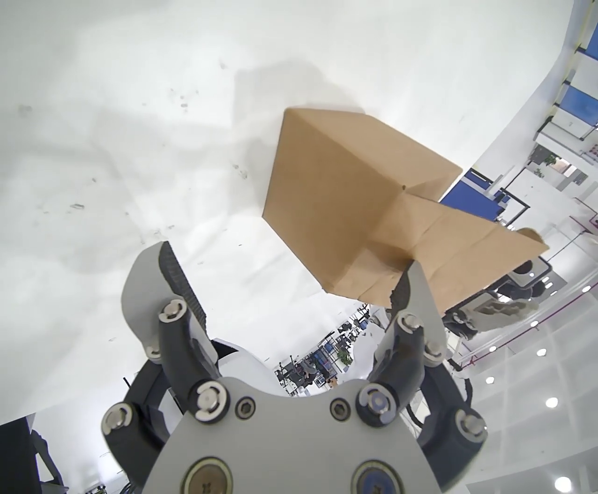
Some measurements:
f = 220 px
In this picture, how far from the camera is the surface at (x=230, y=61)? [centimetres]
9.0

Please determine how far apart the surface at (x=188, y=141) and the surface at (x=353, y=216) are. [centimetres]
8.7

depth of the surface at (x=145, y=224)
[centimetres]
12.0

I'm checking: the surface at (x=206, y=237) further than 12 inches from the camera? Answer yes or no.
no

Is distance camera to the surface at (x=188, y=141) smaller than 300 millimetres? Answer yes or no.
yes

